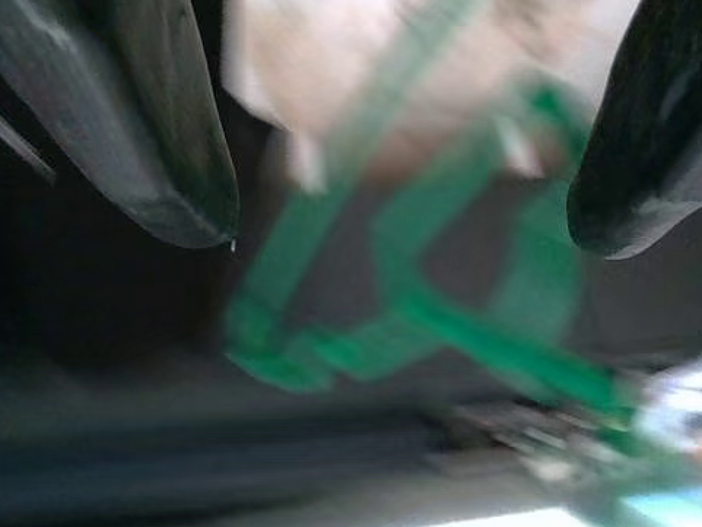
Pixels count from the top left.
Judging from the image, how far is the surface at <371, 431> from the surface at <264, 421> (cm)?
Close to 16.3 centimetres.
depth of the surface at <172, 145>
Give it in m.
Estimated at 0.075 metres.
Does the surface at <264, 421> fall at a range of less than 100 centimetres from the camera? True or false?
true
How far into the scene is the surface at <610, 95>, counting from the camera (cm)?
Somewhere near 8.3 centimetres.
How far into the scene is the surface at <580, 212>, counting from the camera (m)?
Somewhere near 0.099 metres.
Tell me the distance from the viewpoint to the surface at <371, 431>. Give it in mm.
That's 853 millimetres.
